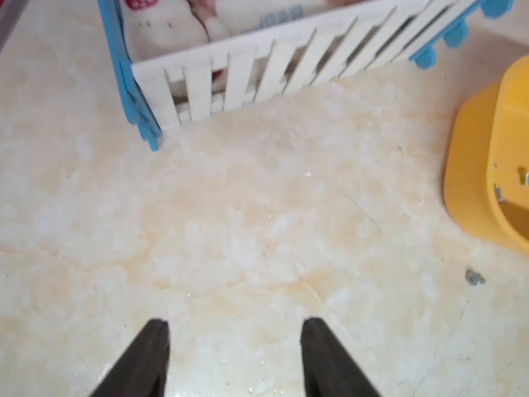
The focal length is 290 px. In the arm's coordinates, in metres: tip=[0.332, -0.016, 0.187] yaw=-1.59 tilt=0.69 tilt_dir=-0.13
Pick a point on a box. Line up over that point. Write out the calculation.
Box: pixel (469, 148)
Going straight down, the gripper lands at: (213, 273)
Error right in the picture: about 0.226 m
Error up in the picture: about 0.102 m
Picture right, in the arm's axes = (cos(yaw), sin(yaw)) = (cos(-1.59), sin(-1.59)) = (-0.019, -1.000)
Picture up, in the arm's axes = (-sin(yaw), cos(yaw)) = (1.000, -0.019)
Move = error right * picture right + error up * picture up = 0.226 * (-0.019, -1.000) + 0.102 * (1.000, -0.019) = (0.098, -0.228) m
New position = tip + move = (0.332, -0.016) + (0.098, -0.228) = (0.430, -0.244) m
Length of the move = sqrt(0.098^2 + (-0.228)^2) = 0.248 m
Already lined up (within 0.02 m)? 0.248 >= 0.02, so no
